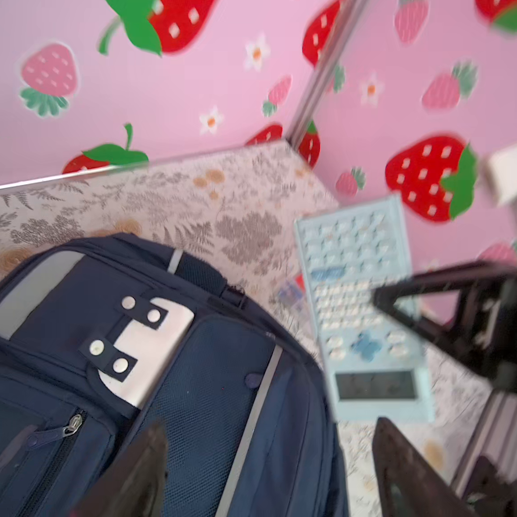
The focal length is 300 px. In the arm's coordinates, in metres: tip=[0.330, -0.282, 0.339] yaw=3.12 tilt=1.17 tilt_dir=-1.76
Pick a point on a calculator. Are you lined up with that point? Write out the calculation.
Calculator: pixel (352, 243)
Where the gripper would land if lowered straight down: (176, 491)
Offset right in the picture ≈ 0.079 m
Offset up in the picture ≈ 0.129 m
Picture right, in the arm's axes = (cos(yaw), sin(yaw)) = (cos(3.12), sin(3.12)) = (-1.000, 0.022)
Picture up, in the arm's axes = (-sin(yaw), cos(yaw)) = (-0.022, -1.000)
Move = offset right × picture right + offset up × picture up = 0.079 × (-1.000, 0.022) + 0.129 × (-0.022, -1.000) = (-0.082, -0.127) m
Target = tip + move = (0.330, -0.282) + (-0.082, -0.127) = (0.248, -0.409) m
Length of the move = √((-0.082)² + (-0.127)²) = 0.151 m
Lined up (within 0.02 m)? 0.151 ≥ 0.02, so no
